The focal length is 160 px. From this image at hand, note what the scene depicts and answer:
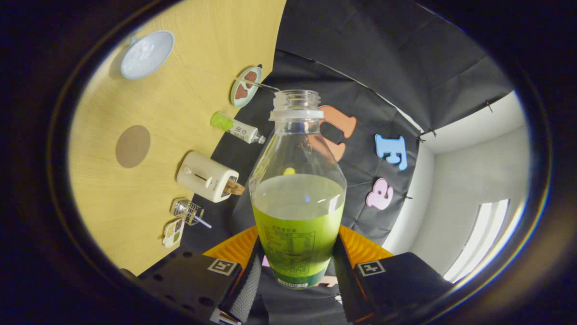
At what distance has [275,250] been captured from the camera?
3.80 inches

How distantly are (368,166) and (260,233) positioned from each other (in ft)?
3.154

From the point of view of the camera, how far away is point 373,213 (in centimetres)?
90.4

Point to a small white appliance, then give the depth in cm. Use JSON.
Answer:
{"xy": [208, 176], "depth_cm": 47.4}

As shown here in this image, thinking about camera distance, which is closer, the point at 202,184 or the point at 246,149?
the point at 202,184

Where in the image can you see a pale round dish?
[147,54]

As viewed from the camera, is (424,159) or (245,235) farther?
(424,159)

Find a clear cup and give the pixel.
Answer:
(187, 210)

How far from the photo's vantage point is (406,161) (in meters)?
0.987

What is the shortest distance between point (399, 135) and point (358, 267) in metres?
1.282

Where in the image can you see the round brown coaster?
(133, 146)

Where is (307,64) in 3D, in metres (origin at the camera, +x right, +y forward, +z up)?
(0.105, 0.792, 0.717)

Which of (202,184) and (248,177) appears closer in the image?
(202,184)

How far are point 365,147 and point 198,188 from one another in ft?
3.062

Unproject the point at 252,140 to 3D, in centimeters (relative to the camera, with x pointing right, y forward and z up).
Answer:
(-13.7, 56.5, 9.1)

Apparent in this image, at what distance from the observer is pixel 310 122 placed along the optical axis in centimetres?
9.1

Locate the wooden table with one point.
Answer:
(205,48)

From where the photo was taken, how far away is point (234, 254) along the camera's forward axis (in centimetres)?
8.6

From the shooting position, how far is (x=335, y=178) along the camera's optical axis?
0.090 meters

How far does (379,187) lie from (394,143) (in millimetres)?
405

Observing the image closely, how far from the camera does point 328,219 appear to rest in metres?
0.087

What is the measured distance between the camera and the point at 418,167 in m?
1.172

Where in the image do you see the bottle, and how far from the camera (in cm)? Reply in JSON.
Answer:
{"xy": [297, 193], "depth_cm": 8.3}
